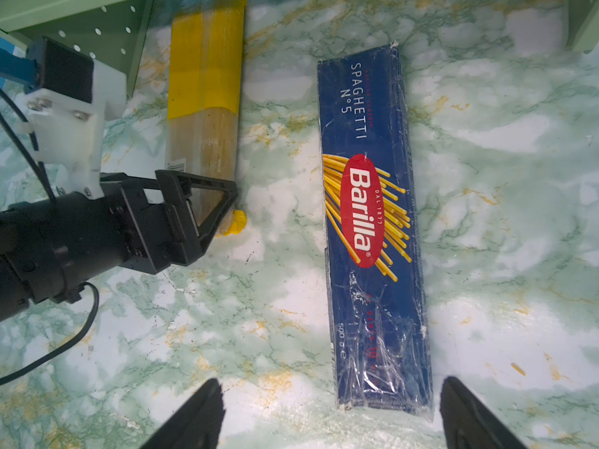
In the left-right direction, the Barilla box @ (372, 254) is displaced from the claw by 3.2 cm to the right.
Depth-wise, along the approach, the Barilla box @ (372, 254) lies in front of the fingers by 10.7 cm.
